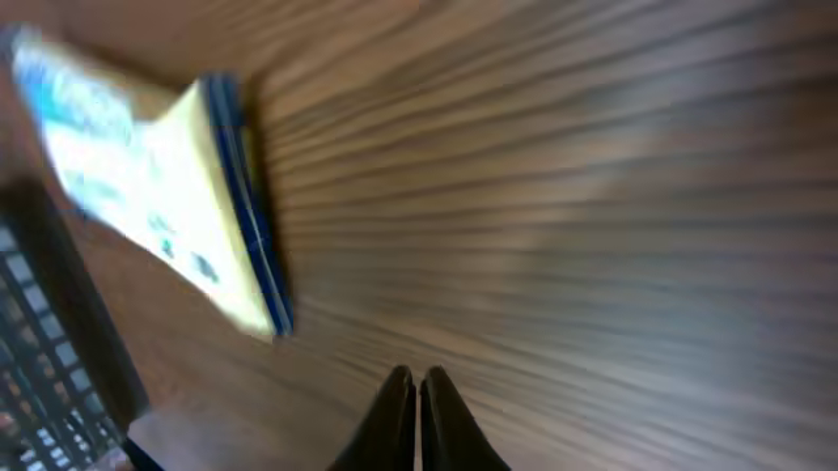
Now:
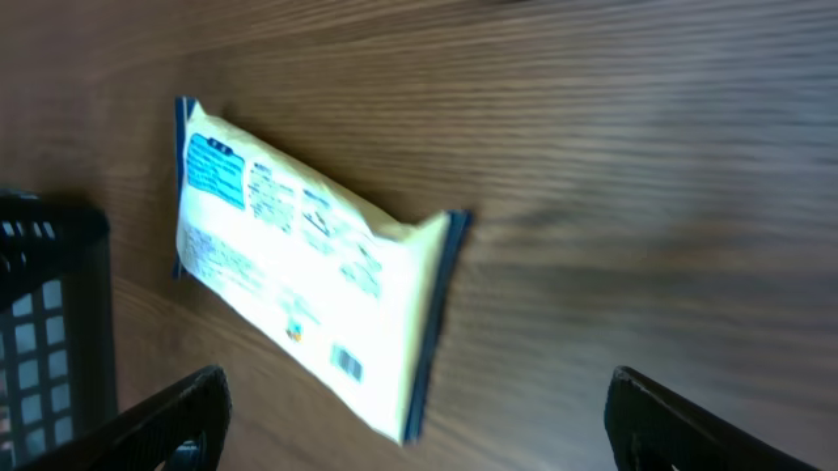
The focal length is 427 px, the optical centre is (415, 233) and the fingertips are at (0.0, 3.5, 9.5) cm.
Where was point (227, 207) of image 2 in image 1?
[72, 134]
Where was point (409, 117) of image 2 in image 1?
out of view
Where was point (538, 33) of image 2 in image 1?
out of view
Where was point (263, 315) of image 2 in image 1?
[148, 241]
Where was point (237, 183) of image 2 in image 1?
[62, 104]
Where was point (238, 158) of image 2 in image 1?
[52, 76]
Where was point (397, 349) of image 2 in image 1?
[221, 234]
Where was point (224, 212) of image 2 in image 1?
[74, 141]
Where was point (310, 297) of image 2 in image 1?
[159, 207]
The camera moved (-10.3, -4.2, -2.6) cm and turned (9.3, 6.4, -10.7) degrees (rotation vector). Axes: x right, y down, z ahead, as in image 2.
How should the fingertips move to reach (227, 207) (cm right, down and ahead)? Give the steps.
In image 1: (72, 134)
Lens distortion: small
Without the rotation = (72, 134) rotated by (-9.3, -6.4, 10.7) degrees = (22, 129)
Disparity in x = 22 - 227 = -205 px
Pixels from centre = 22 - 415 = -393 px
Depth = (focal length * move right - pixels from centre * move ahead) / disparity = (427 * (-10.3) - (-393) * (-2.6)) / (-205) = (-4398.1 - 1021.8) / (-205) = -5419.9 / (-205) = 26.4 cm
Right of the camera = (x - centre x) * depth / focal length = (227 - 415) * 26.4 / 427 = -11.6 cm
Down from the camera = (y - centre y) * depth / focal length = (207 - 233) * 26.4 / 427 = -1.6 cm
From the fingertips = (right, down, depth) - fingertips = (-11.6, -1.6, 26.4) - (0.0, 3.5, 9.5) = (-11.6, -5.1, 16.9) cm
Would closing now pinch that exact spot? no
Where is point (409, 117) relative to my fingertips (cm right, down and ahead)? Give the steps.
In image 1: out of view, so can't triangulate
Estimated depth ≈ 22.2 cm
Right of the camera = (x - centre x) * depth / focal length = (409 - 415) * 22.2 / 427 = -0.3 cm
Down from the camera = (y - centre y) * depth / focal length = (117 - 233) * 22.2 / 427 = -6.0 cm
From the fingertips = (right, down, depth) - fingertips = (-0.3, -6.0, 22.2) - (0.0, 3.5, 9.5) = (-0.3, -9.5, 12.7) cm
Would closing now pinch that exact spot? no
